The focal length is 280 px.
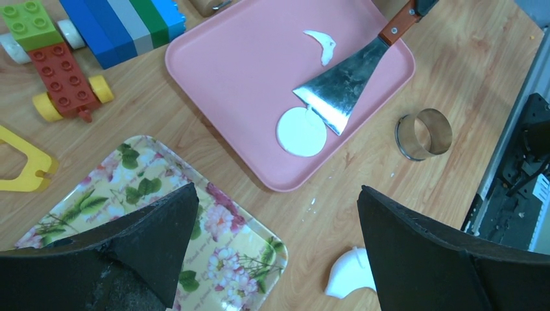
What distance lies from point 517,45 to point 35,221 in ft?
2.565

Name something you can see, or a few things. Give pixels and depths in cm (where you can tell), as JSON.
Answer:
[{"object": "pink tray", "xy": [227, 71], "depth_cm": 33.9}, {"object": "metal ring", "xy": [425, 133]}, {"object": "metal spatula", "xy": [337, 87], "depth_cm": 37.0}, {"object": "small dough scrap", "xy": [329, 45], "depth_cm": 39.1}, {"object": "floral tray", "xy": [130, 188], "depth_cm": 28.4}, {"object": "round white dumpling wrapper", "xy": [301, 131], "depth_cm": 35.2}]

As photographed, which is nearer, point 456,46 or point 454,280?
point 454,280

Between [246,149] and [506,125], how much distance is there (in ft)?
1.527

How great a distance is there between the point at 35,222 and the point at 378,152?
39.1 cm

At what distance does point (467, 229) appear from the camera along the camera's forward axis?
1.357 ft

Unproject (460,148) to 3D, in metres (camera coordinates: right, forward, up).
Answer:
(0.283, 0.437, 0.015)

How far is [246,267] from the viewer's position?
1.001ft

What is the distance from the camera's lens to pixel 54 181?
267 mm

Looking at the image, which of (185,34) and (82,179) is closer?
(82,179)

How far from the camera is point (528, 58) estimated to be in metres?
0.533

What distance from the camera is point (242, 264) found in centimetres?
30.4

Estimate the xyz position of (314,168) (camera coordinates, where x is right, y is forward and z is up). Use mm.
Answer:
(43, 351, -13)

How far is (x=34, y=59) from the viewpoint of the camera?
0.836 feet

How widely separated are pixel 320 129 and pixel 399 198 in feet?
0.484

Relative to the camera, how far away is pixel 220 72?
33.6 cm

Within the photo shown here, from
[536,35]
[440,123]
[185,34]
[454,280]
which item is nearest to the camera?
[454,280]

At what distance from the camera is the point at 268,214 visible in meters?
0.326
